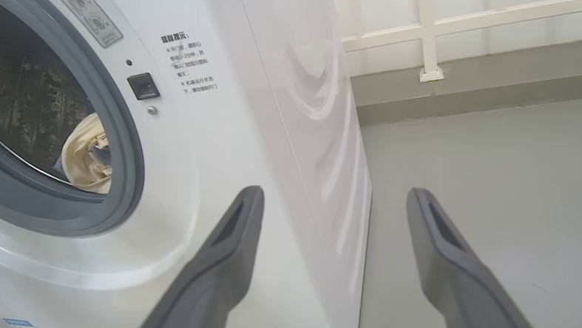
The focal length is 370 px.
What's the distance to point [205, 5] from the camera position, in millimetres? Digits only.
259
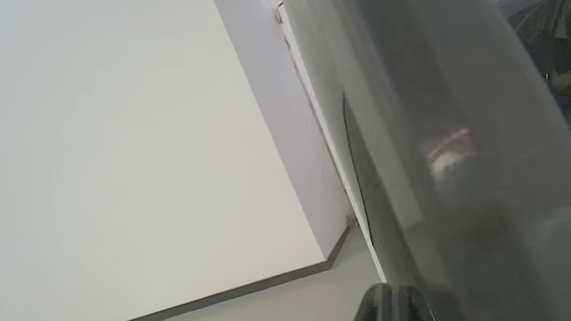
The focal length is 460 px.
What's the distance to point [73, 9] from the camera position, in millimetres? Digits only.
1954
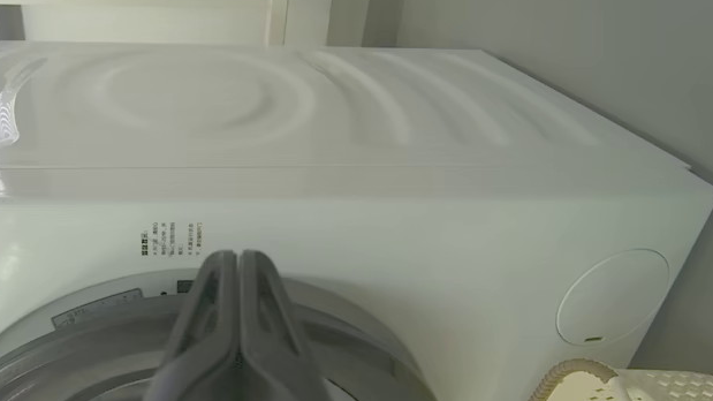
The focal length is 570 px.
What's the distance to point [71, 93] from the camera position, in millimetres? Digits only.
552
